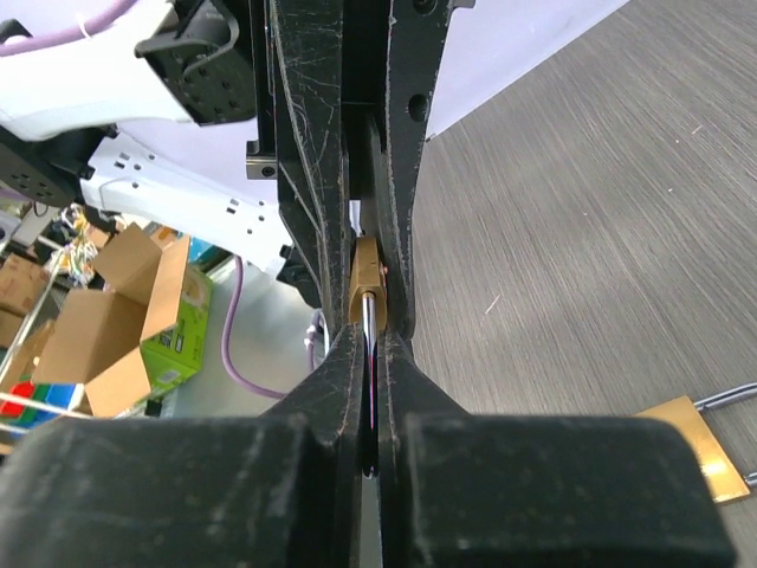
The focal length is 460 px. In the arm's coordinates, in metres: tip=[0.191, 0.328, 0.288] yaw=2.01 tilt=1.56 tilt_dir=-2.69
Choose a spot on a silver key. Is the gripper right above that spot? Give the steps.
Silver key: pixel (368, 320)
Where the gripper would land: (604, 510)
Gap right in the picture ≈ 0.006 m (measured in the arm's xy plane; from this camera angle, the point appears left of the landing spot)
Gap up in the picture ≈ 0.001 m
Picture right, in the arm's axes = (cos(yaw), sin(yaw)) = (cos(2.01), sin(2.01)) = (-0.425, 0.905)
Picture up, in the arm's axes = (-sin(yaw), cos(yaw)) = (-0.905, -0.425)
Move = gap right × picture right + gap up × picture up = 0.006 × (-0.425, 0.905) + 0.001 × (-0.905, -0.425) = (-0.003, 0.005) m
Goal = tip + move = (0.191, 0.328) + (-0.003, 0.005) = (0.188, 0.333) m
Length of the move = √((-0.003)² + 0.005²) = 0.006 m
Lined up (within 0.02 m)? 0.006 < 0.02, so yes
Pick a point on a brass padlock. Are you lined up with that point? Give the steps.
Brass padlock: pixel (366, 275)
Where the gripper would land: (604, 510)
Gap right in the picture ≈ 0.006 m (measured in the arm's xy plane; from this camera angle, the point appears left of the landing spot)
Gap up in the picture ≈ 0.017 m
Picture right, in the arm's axes = (cos(yaw), sin(yaw)) = (cos(2.01), sin(2.01)) = (-0.425, 0.905)
Picture up, in the arm's axes = (-sin(yaw), cos(yaw)) = (-0.905, -0.425)
Move = gap right × picture right + gap up × picture up = 0.006 × (-0.425, 0.905) + 0.017 × (-0.905, -0.425) = (-0.018, -0.002) m
Goal = tip + move = (0.191, 0.328) + (-0.018, -0.002) = (0.173, 0.326) m
Length of the move = √((-0.018)² + (-0.002)²) = 0.018 m
Lined up (within 0.02 m)? 0.018 < 0.02, so yes
